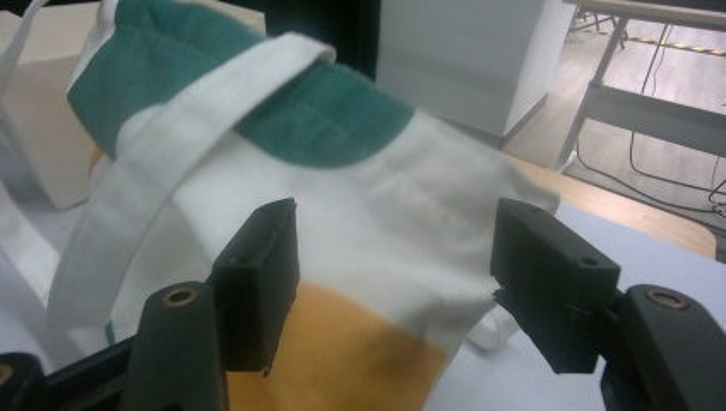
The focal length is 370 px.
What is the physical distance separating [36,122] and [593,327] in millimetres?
427

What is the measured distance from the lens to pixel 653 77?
2.63 metres

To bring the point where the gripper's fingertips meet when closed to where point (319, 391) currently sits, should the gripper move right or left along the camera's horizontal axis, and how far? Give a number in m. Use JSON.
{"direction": "left", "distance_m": 0.022}

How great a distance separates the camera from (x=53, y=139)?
1.110 ft

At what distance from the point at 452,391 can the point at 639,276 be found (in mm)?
221

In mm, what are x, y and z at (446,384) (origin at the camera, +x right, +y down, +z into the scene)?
(57, 123, 254)

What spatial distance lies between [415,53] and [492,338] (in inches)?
71.08

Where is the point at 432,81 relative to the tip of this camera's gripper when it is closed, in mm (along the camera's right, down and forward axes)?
(344, -630, 1761)

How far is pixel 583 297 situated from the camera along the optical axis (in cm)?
7.1

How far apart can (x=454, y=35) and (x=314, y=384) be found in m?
1.84

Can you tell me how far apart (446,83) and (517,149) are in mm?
487

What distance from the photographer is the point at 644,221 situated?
437 millimetres

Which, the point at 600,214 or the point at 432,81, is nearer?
the point at 600,214

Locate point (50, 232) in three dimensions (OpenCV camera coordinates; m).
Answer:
(-0.298, 0.026, 0.353)

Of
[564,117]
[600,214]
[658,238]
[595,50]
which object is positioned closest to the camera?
[658,238]

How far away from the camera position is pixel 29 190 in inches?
15.55

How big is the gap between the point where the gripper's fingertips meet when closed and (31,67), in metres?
0.36

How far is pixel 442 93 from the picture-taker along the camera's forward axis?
1.88 metres

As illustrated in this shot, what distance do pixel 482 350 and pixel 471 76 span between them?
1.68m

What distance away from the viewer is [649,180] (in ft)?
5.54

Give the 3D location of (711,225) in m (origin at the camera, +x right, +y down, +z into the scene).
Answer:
(1.386, 0.080, 1.468)

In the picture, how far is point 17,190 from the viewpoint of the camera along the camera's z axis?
1.292 ft

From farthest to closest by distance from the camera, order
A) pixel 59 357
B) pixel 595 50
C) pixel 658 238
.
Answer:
pixel 595 50 > pixel 658 238 > pixel 59 357

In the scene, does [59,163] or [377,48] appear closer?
[59,163]

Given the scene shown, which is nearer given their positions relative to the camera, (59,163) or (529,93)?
(59,163)

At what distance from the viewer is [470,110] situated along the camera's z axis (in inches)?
72.27

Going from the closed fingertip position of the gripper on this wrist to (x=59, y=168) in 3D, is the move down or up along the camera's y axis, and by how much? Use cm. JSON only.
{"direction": "up", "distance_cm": 4.1}
